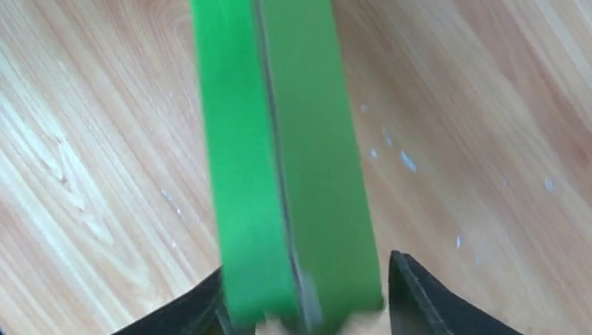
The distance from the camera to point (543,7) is 0.17 m.
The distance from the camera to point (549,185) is 0.18 m.
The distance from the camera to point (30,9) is 0.22 m.
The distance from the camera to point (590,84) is 0.17 m.
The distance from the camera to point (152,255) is 0.22 m.
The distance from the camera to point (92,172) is 0.22 m.
